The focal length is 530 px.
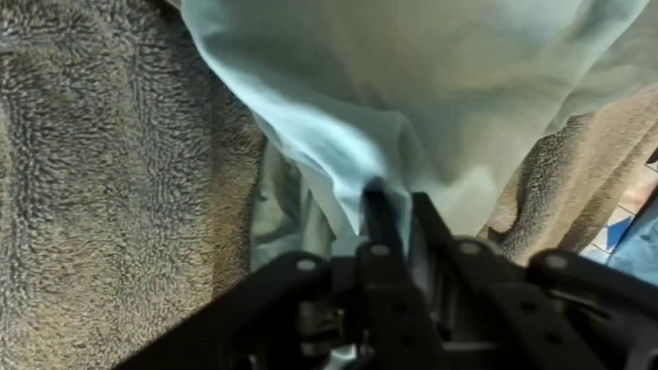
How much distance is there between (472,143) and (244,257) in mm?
136

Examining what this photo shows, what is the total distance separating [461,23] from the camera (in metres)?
0.21

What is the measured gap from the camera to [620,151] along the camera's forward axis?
384 millimetres

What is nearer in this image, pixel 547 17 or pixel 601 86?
pixel 547 17

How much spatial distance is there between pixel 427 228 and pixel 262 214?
0.451 feet

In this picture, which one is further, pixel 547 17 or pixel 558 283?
pixel 547 17

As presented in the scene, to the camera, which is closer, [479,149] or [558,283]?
[558,283]

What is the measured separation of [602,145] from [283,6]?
10.95 inches

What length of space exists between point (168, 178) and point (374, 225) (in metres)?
0.10

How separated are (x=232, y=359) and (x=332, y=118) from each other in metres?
0.09

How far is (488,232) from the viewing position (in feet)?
1.23

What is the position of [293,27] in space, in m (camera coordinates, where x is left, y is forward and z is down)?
(0.012, 0.173, -0.052)

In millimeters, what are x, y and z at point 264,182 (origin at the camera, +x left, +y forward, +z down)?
(33, 264, -1)

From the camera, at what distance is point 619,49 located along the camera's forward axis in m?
0.30

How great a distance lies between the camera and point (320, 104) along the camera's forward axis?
0.16 meters

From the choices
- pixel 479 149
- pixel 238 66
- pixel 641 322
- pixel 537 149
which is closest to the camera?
pixel 641 322

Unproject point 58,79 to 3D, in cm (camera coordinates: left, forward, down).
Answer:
(9.7, 18.3, -3.8)

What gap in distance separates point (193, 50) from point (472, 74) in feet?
0.37

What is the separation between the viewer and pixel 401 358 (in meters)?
0.09

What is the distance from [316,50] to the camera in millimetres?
177

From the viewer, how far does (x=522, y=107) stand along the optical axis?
223 millimetres

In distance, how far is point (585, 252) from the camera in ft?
1.73

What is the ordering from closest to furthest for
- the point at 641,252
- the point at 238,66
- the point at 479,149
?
the point at 238,66, the point at 479,149, the point at 641,252
